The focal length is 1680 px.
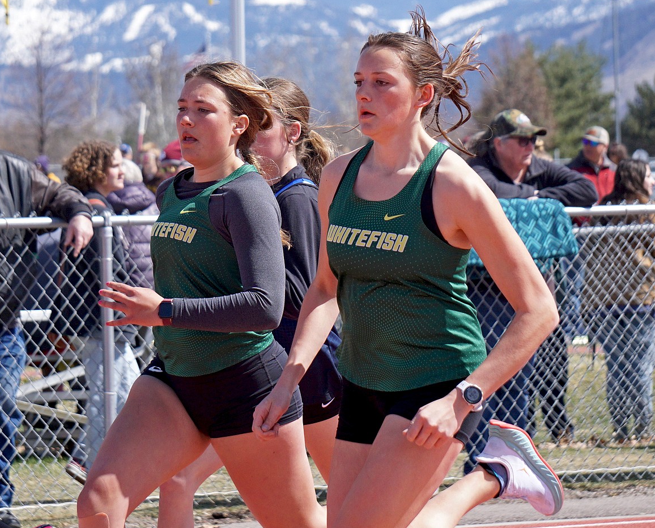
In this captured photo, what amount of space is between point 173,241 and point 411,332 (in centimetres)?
111

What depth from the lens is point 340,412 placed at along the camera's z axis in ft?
18.8

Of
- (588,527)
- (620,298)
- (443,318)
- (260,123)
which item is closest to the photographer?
(443,318)

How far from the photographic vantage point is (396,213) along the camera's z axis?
5.16 m

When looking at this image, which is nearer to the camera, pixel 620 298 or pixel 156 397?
pixel 156 397

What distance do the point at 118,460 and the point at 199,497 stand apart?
15.3ft

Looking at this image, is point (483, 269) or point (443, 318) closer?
point (443, 318)

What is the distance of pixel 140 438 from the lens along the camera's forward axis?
5.68 metres

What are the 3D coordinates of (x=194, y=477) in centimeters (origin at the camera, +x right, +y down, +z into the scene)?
(-55, 89, 703)

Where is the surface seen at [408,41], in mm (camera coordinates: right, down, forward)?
(265, -725, 5492)

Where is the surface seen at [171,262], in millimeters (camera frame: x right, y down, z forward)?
(-547, -5, 5926)

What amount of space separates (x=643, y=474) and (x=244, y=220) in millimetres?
5685

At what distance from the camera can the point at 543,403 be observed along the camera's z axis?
11.1 m

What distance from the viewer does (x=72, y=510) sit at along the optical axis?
980 cm

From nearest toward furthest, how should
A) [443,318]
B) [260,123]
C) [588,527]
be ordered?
[443,318]
[260,123]
[588,527]

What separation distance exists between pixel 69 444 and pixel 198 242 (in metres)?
6.23

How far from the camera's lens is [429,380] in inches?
201

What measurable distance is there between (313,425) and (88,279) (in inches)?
112

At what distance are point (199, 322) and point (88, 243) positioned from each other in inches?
149

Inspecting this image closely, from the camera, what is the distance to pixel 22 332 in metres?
9.50

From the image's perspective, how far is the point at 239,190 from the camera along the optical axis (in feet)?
19.1

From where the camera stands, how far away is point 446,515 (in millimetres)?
5691

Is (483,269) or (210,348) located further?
(483,269)
